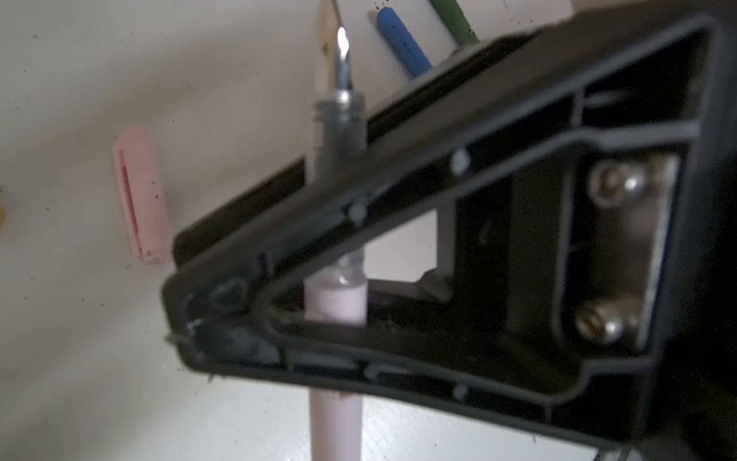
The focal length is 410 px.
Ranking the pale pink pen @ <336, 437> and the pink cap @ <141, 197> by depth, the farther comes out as the pink cap.
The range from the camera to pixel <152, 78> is 7.9 inches.
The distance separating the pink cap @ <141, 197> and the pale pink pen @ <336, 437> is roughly 5.7 inches.
